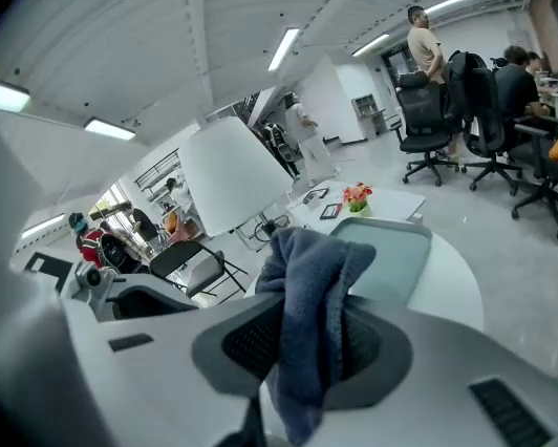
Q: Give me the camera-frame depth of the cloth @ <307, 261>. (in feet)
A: 0.3
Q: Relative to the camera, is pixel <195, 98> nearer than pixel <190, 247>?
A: No.
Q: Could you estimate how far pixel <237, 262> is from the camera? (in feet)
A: 6.6
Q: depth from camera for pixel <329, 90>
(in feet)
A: 10.6
